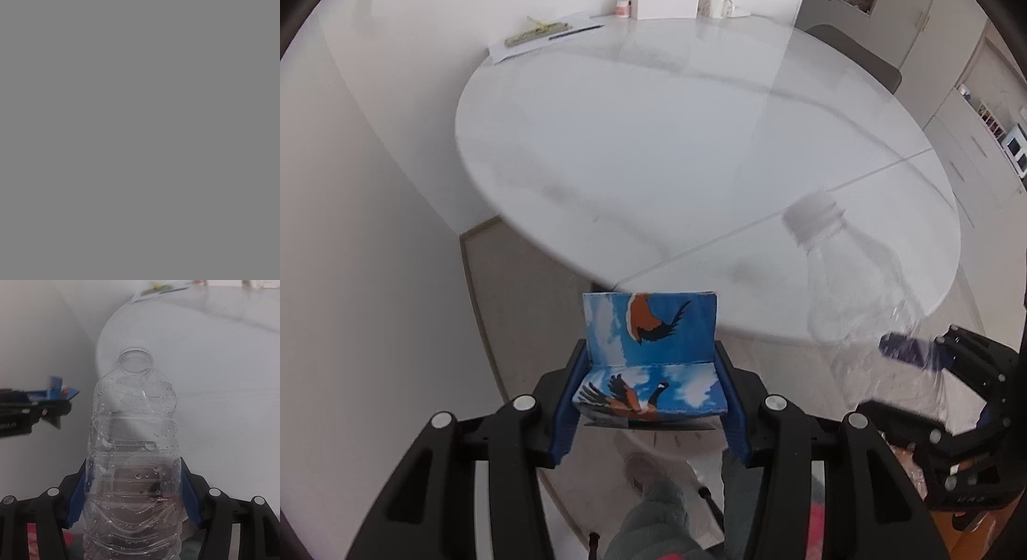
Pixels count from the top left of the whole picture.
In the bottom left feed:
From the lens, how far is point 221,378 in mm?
274

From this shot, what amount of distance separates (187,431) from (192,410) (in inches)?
1.53

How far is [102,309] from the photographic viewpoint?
2.722 feet

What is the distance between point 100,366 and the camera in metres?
0.42

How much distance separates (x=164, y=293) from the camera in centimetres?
59.6

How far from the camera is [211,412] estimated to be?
0.25 m

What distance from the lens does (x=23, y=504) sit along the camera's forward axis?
0.211 ft

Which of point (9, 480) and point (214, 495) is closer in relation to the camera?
point (214, 495)

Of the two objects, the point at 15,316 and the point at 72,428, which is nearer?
the point at 15,316

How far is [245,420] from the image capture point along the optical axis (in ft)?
0.73

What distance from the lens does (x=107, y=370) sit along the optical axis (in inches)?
15.68

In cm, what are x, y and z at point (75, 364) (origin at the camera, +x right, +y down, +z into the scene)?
(-39.8, -34.7, 91.0)

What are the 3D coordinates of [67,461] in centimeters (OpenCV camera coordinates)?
(-39.3, 22.6, 79.7)

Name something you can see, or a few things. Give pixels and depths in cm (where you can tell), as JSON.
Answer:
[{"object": "carton", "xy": [60, 390], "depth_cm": 18.1}, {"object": "empty clear plastic bottle", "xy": [134, 457]}]

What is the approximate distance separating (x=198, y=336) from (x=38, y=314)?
2.548ft

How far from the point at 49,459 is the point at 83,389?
1.653ft

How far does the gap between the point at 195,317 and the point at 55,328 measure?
744 millimetres
